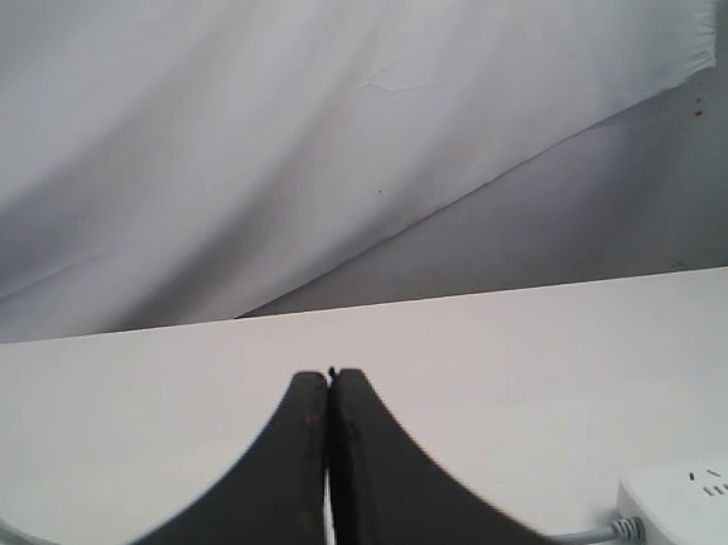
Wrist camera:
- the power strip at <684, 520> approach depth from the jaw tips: 16.9 cm
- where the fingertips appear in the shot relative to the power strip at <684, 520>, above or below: above
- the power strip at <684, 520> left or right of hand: right
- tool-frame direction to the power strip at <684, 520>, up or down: down
